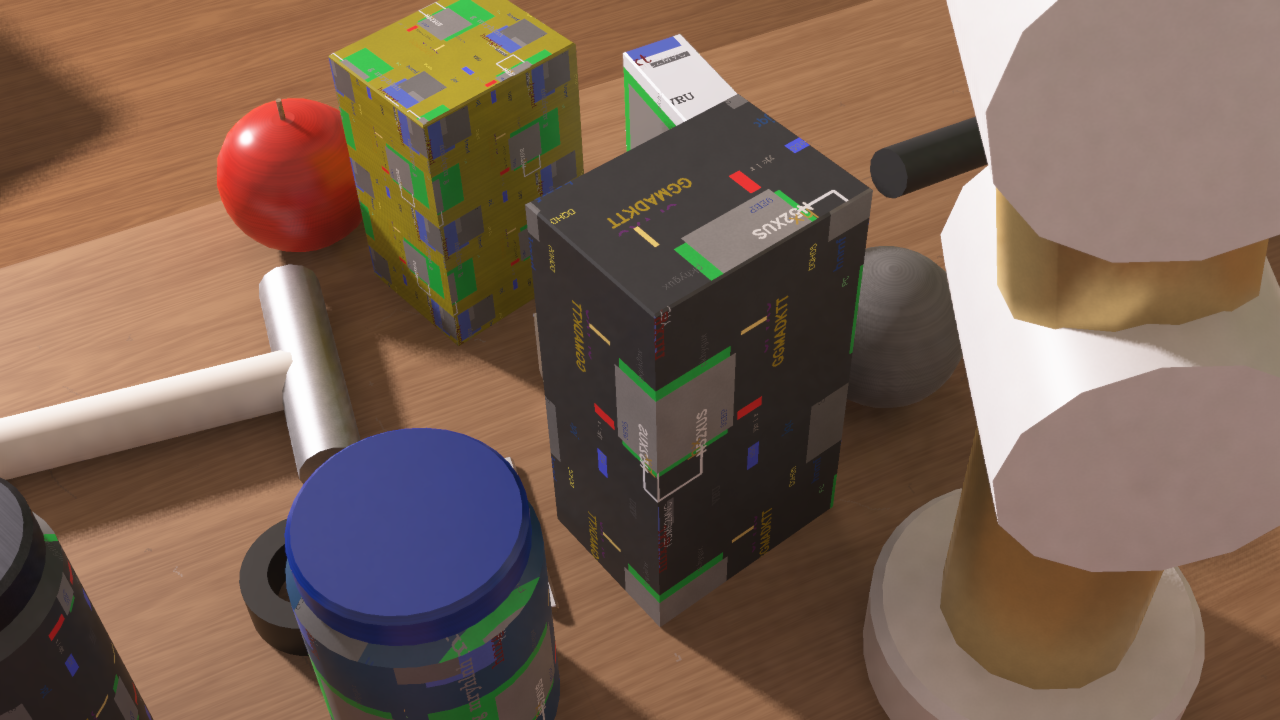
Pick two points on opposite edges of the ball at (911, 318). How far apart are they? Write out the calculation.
True size ≈ 6.2 cm
Opposite edges: (900, 406), (920, 254)
Apparent size = sqrt((920 - 900)^2 + (406 - 254)^2) = 153 px
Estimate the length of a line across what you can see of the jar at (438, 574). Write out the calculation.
True size ≈ 7.9 cm
Opposite edges: (286, 574), (547, 574)
Apparent size = 547 - 286 = 261 px
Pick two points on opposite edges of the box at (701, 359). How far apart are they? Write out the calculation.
True size ≈ 10.8 cm
Opposite edges: (543, 376), (853, 344)
Apparent size = sqrt((853 - 543)^2 + (376 - 344)^2) = 312 px
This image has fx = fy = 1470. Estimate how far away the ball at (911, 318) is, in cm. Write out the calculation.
Depth = focal length * true size / apparent size = 1470 * 6.2 / 153 = 59.6 cm
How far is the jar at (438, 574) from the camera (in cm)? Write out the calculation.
Depth = focal length * true size / apparent size = 1470 * 7.9 / 261 = 44.5 cm
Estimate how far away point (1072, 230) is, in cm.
31.8
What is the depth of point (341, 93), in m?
0.600
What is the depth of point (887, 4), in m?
0.819
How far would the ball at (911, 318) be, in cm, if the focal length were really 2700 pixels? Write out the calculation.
Depth = focal length * true size / apparent size = 2700 * 6.2 / 153 = 109.4 cm
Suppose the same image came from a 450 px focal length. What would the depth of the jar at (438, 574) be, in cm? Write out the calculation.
Depth = focal length * true size / apparent size = 450 * 7.9 / 261 = 13.6 cm
